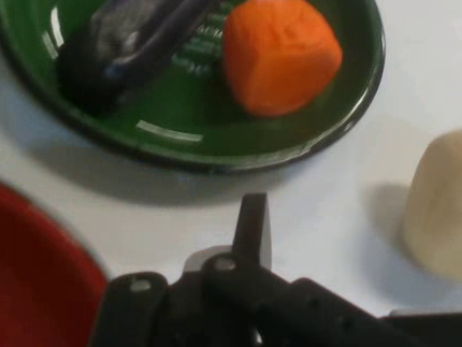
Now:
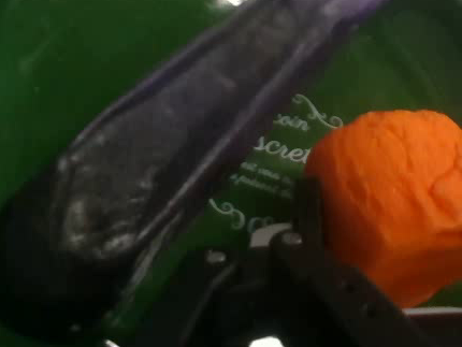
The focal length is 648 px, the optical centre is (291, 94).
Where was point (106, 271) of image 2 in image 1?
[120, 68]
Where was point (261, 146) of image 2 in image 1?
[202, 29]
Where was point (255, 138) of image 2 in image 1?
[195, 19]
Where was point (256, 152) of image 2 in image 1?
[199, 32]
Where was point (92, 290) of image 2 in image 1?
[114, 77]
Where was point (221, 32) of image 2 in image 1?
out of view
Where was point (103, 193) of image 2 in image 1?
[115, 32]
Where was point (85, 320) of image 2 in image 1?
[111, 96]
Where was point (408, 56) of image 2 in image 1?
out of view
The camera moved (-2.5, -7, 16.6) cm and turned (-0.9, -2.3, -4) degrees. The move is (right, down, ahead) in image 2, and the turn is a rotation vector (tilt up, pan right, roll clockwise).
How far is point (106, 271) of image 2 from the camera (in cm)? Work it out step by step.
Same point in image 1: (120, 68)
Lens distortion: small
Without the rotation = (120, 68) rotated by (0.9, 2.3, 4) degrees = (150, 47)
Parallax in y = 47 - 271 = -224 px
Pixels from centre = 47 - 94 = -47 px
Depth = (focal length · move down - pixels from centre · move ahead) / parallax = (648 · (-7) - (-47) · 16.6) / (-224) = (-4536 - (-780.2)) / (-224) = -3755.8 / (-224) = 16.8 cm
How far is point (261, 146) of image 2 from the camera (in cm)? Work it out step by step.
Same point in image 1: (202, 29)
Lens distortion: small
Without the rotation = (202, 29) rotated by (0.9, 2.3, 4) degrees = (233, 14)
Parallax in y = 14 - 146 = -132 px
Pixels from centre = 14 - 94 = -80 px
Depth = (focal length · move down - pixels from centre · move ahead) / parallax = (648 · (-7) - (-80) · 16.6) / (-132) = (-4536 - (-1328)) / (-132) = -3208 / (-132) = 24.3 cm
